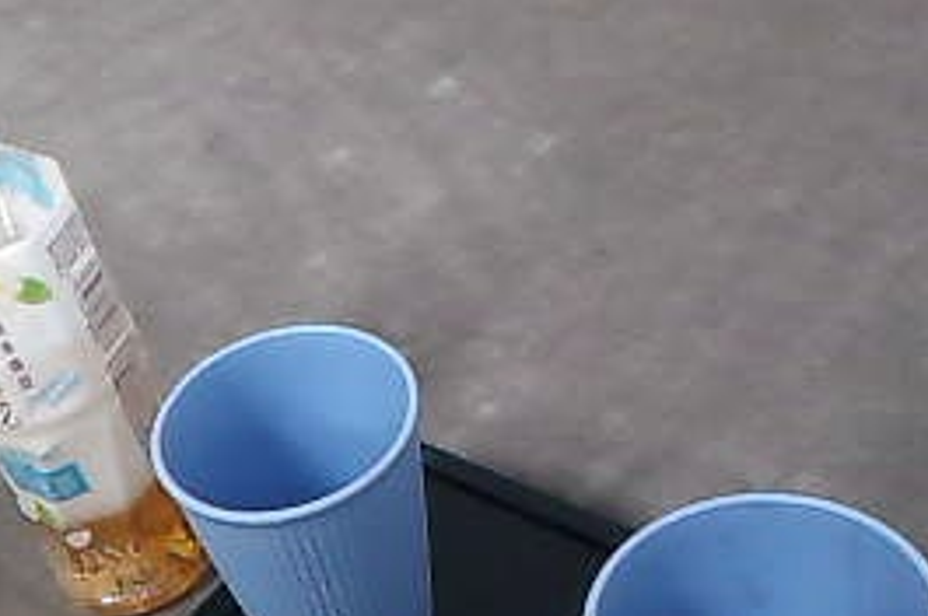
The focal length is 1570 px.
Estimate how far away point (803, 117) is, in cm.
68.9
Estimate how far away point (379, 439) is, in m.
0.498
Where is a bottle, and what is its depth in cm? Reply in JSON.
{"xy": [29, 330], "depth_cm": 47.4}
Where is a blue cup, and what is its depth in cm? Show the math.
Pixel: (288, 453)
Opposite edges: (191, 521), (422, 506)
Size in the image = sqrt((422 - 191)^2 + (521 - 506)^2) = 231 px
Actual size: about 7.0 cm
Distance = focal length * actual size / size in the image = 1570 * 7.0 / 231 = 47.6 cm
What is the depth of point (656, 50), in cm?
75.3
